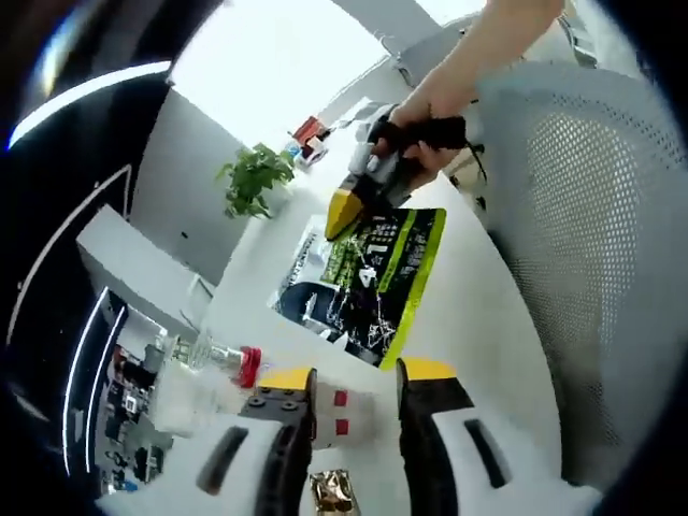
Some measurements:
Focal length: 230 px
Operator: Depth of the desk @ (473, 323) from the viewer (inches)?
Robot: Approx. 7.1 in.
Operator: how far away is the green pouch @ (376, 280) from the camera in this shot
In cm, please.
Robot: Approx. 16.2 cm.
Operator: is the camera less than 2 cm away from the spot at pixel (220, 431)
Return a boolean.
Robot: False
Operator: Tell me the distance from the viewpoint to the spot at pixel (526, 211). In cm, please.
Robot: Approx. 14.4 cm.
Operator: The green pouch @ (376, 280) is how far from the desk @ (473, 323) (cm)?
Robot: Approx. 10.6 cm.
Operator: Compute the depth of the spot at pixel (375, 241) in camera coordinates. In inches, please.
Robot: Approx. 7.0 in.
